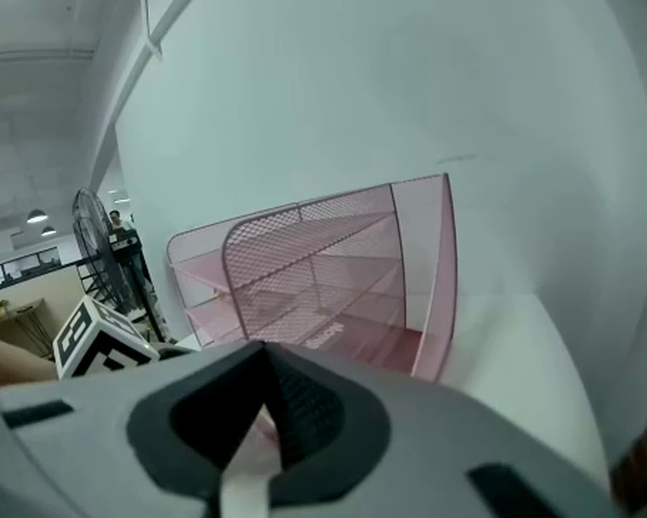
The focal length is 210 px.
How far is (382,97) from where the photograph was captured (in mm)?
413

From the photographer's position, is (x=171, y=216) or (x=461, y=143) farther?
(x=171, y=216)

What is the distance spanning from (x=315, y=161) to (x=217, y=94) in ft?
1.583

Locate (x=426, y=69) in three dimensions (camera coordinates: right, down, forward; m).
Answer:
(0.239, -0.382, 0.351)

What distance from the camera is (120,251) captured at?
0.877 metres

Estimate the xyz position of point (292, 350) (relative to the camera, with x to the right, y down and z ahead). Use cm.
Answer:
(-1.3, 4.3, 9.7)

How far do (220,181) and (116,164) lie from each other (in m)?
2.415

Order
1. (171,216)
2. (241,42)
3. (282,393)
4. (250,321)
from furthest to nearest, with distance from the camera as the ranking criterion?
1. (171,216)
2. (241,42)
3. (250,321)
4. (282,393)

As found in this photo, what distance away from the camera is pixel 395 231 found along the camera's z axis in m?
0.370

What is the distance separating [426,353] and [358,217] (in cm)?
17.8

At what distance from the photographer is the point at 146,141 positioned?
0.890 meters

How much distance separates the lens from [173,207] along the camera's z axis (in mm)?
937

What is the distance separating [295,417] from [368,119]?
0.541m

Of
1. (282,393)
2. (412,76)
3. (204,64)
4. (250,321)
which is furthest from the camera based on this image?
(204,64)

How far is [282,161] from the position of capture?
0.579 meters

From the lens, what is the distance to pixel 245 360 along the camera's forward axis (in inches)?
3.36

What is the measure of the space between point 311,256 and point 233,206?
64.3 centimetres

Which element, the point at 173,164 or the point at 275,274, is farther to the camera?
the point at 173,164

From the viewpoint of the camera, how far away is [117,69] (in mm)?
733

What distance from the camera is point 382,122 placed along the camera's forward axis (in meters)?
0.435

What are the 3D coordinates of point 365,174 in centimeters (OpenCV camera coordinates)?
(10.5, -19.8, 49.8)

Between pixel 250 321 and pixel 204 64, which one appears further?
pixel 204 64

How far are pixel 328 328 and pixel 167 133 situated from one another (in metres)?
1.158
